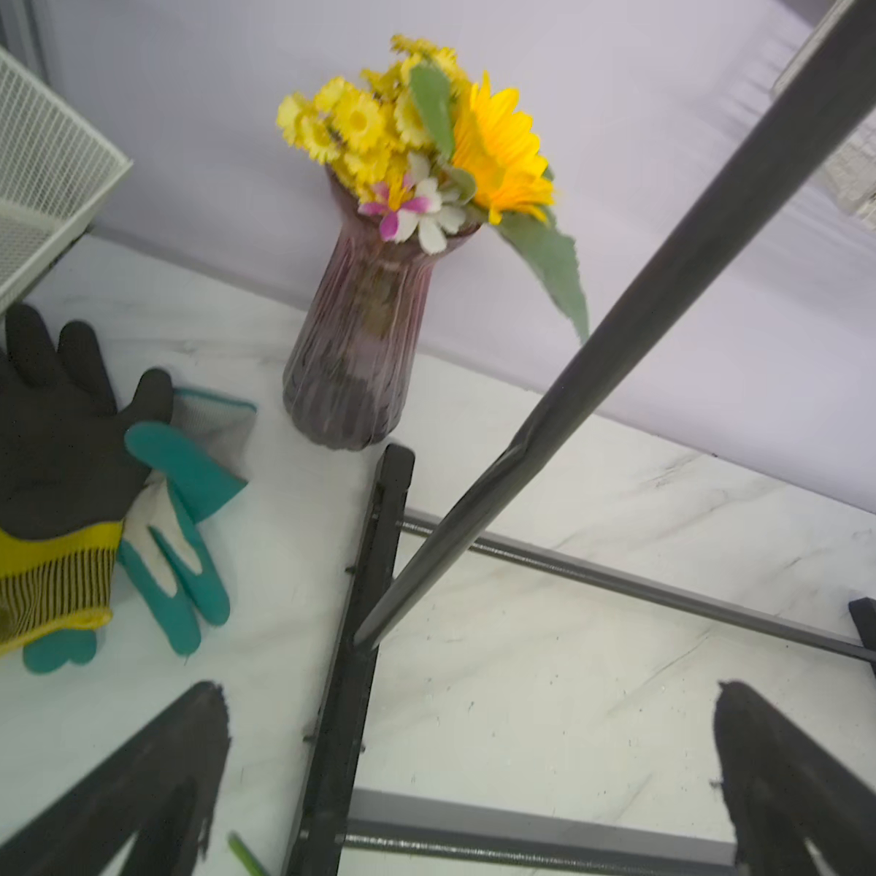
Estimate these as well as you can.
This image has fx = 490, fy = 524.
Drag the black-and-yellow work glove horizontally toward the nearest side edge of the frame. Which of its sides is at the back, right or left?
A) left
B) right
B
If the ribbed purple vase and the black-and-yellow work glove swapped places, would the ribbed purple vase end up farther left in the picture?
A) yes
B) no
A
